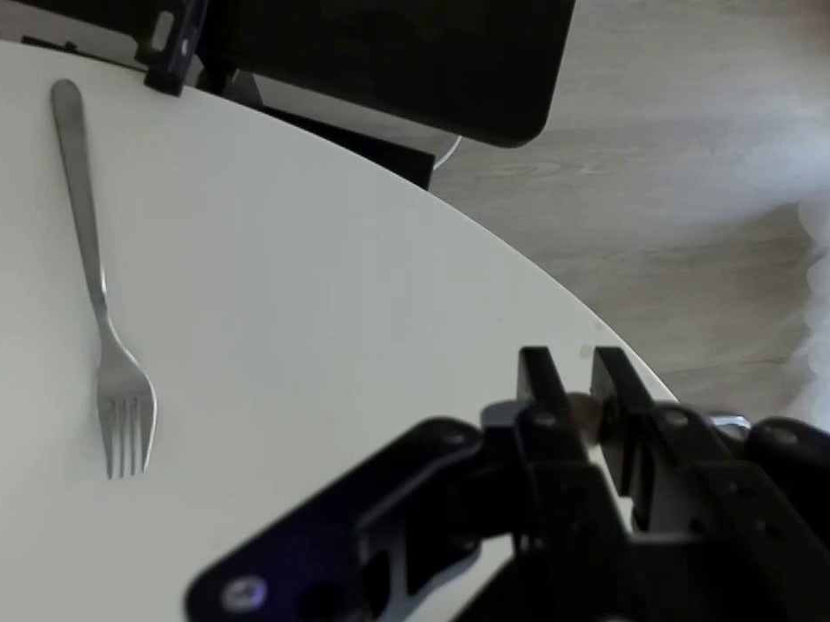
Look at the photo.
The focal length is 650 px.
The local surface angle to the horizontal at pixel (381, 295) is 0°.
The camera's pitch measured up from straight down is 9°.
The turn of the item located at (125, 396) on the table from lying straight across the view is 84°.
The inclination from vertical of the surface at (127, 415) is 84°.
